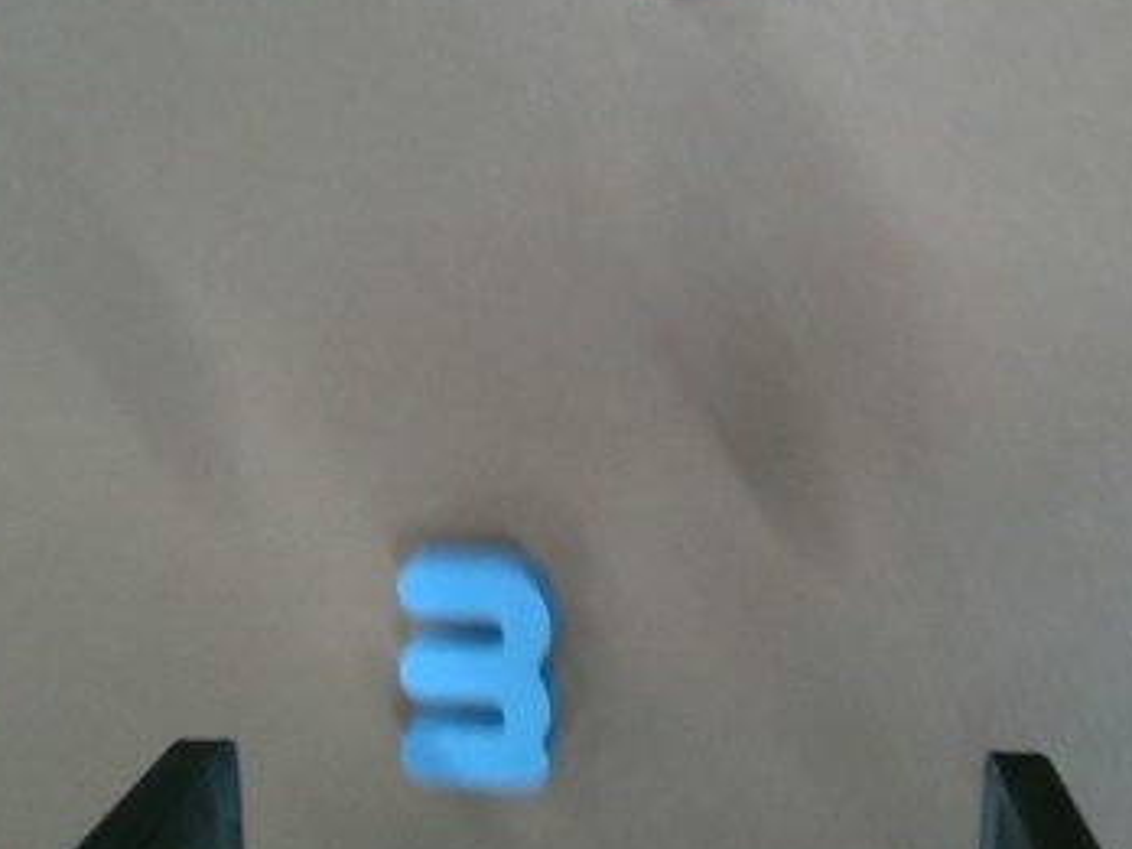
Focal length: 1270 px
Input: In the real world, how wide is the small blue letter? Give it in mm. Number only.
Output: 23
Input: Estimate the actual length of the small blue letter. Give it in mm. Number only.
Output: 39
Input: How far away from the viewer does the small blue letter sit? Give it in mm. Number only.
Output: 198
